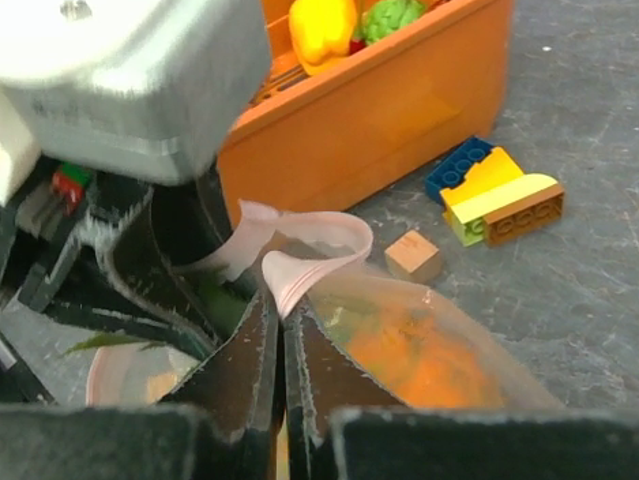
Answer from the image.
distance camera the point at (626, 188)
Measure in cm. 47.5cm
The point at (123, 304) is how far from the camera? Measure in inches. 8.0in
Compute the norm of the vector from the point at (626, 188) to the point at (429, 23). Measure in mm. 217mm
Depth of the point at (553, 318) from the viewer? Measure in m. 0.424m
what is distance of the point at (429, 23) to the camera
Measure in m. 0.384m
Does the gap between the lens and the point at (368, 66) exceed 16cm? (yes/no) yes
